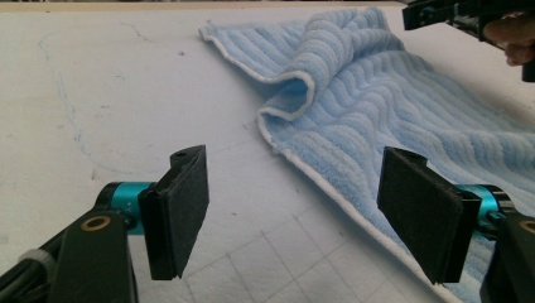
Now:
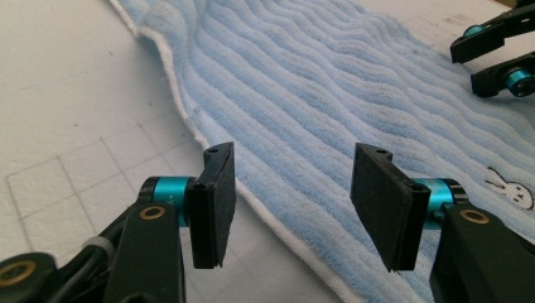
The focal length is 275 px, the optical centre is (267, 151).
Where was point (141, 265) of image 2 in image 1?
on the gripper
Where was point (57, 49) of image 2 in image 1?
[196, 120]
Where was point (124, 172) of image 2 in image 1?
[296, 279]
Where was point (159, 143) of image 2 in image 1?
[320, 242]
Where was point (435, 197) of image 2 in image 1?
on the gripper
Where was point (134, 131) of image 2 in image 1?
[292, 226]
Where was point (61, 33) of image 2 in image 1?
[195, 101]
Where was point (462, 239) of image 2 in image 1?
on the gripper
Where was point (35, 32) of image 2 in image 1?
[173, 99]
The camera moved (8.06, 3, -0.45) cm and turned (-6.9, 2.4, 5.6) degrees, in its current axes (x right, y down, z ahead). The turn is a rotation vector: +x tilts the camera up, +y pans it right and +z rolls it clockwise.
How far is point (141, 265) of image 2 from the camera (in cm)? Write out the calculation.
In image 1: it moves with the camera, so can't triangulate
Estimated depth ≈ 5.0 cm
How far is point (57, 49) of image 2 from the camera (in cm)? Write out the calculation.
In image 1: (196, 120)
Lens distortion: small
With the camera's turn undone = (196, 120) rotated by (6.9, -2.4, -5.6) degrees = (178, 93)
Shift in x = 178 − 57 = 121 px
Pixels from centre = 178 − 267 = -89 px
Depth = (focal length × move right − pixels from centre × move ahead) ÷ shift = (275 × 8.06 − (-89) × (-0.45)) ÷ 121 = (2216.5 − 40.05) ÷ 121 = 2176.45 ÷ 121 = 18.0 cm
